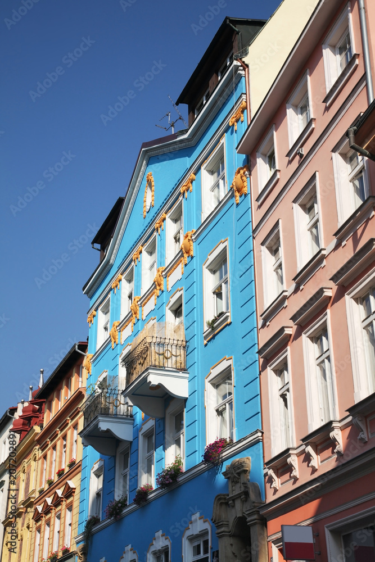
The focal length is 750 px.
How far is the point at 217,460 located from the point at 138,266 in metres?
11.8

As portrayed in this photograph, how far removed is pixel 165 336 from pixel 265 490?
24.2ft

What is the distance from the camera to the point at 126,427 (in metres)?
25.3

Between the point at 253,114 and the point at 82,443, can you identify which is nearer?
the point at 253,114

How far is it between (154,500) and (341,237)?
11.2 m

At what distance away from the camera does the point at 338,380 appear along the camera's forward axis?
13352mm

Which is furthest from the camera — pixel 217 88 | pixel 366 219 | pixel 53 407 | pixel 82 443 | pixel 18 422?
pixel 18 422

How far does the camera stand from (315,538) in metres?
13.2

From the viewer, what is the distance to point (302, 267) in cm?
1567

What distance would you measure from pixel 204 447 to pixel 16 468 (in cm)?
3036

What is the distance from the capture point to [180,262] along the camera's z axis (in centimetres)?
2397

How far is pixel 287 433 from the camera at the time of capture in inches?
612

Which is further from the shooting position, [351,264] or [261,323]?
[261,323]

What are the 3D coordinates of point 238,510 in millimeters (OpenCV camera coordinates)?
(1117, 5070, 16469)

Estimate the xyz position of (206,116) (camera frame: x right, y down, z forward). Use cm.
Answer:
(58, -518, 2350)

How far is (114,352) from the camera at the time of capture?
97.0 feet

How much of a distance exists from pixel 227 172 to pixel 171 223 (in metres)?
4.88

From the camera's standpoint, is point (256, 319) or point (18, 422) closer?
point (256, 319)

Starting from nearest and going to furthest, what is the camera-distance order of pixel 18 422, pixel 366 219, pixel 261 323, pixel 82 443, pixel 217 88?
pixel 366 219, pixel 261 323, pixel 217 88, pixel 82 443, pixel 18 422

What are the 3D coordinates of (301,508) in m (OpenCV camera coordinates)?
(2.13, 4.26, 13.96)

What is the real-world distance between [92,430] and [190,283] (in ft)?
23.1

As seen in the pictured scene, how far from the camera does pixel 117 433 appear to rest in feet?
82.4

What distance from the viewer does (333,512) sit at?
12734 millimetres
